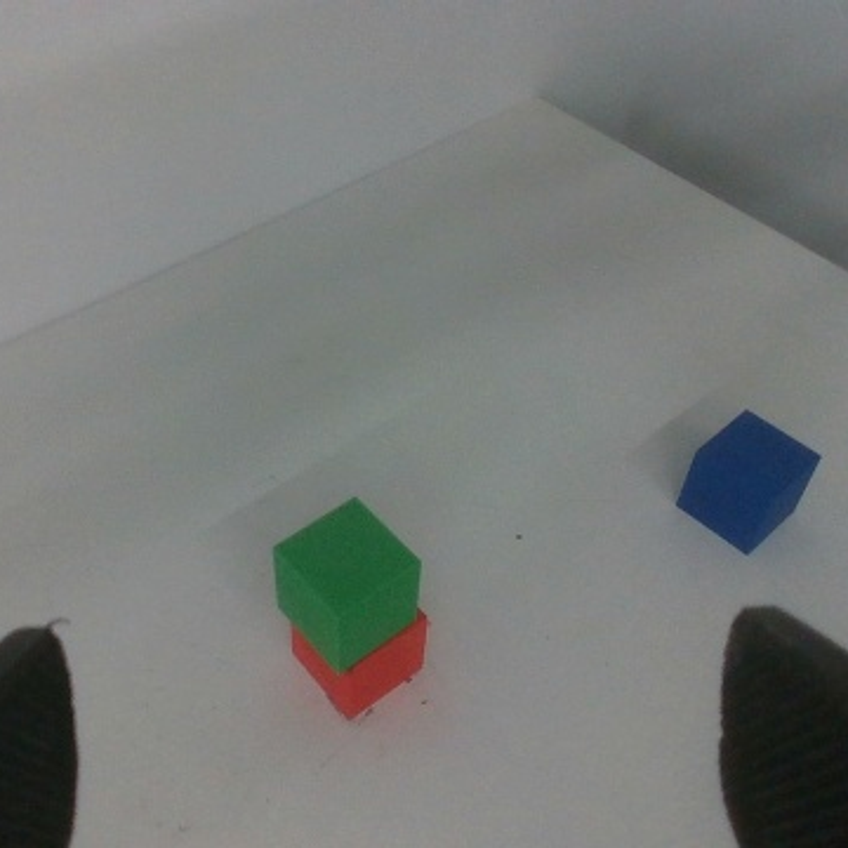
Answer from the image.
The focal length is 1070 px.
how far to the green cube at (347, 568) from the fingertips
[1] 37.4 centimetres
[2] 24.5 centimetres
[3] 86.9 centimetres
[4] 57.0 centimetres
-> 1
